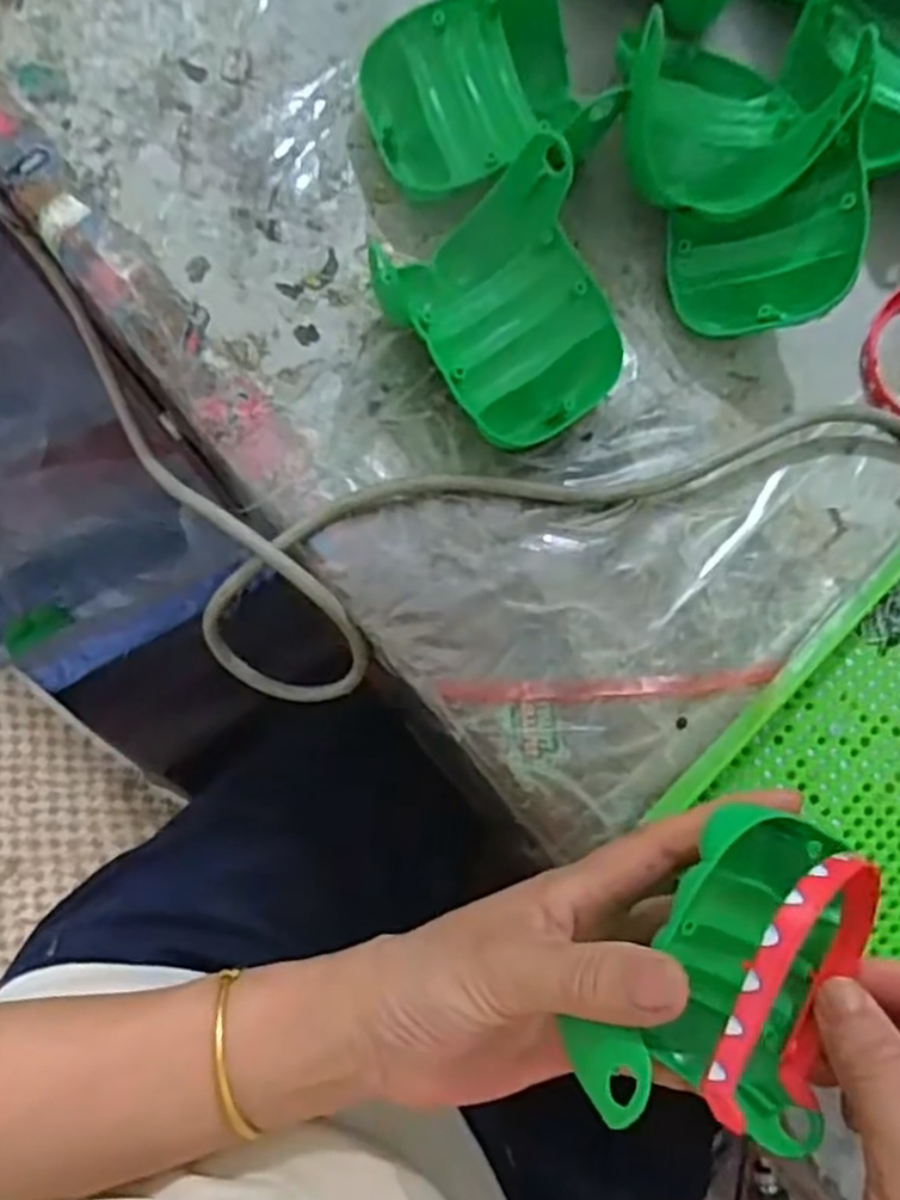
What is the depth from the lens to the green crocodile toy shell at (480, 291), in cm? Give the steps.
Opposite edges: (466, 215), (596, 407)
Physical size across the line of sight ≈ 9.7 cm
Size in pixels = √((596 - 466)² + (407 - 215)²) = 232 px
Focal length ≈ 870 px
Depth = focal length · physical size / size in pixels = 870 · 9.7 / 232 = 36.4 cm
